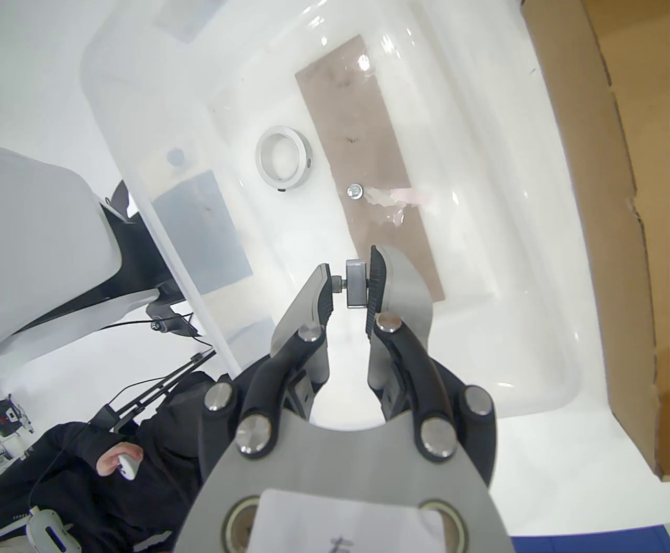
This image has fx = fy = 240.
the spot at (438, 325) distance to camera:
0.22 m
depth to the spot at (598, 429):
0.21 m
camera-to-spot at (328, 293) distance:
0.11 m
the spot at (394, 367) observed depth:
0.08 m
deeper of the spot at (305, 440) and the spot at (176, 150):
the spot at (176, 150)
distance camera to the spot at (296, 125):
0.20 m
straight-line distance the spot at (438, 325) to the spot at (296, 125):
0.22 m
the spot at (328, 293) → the spot at (176, 150) length:
0.24 m
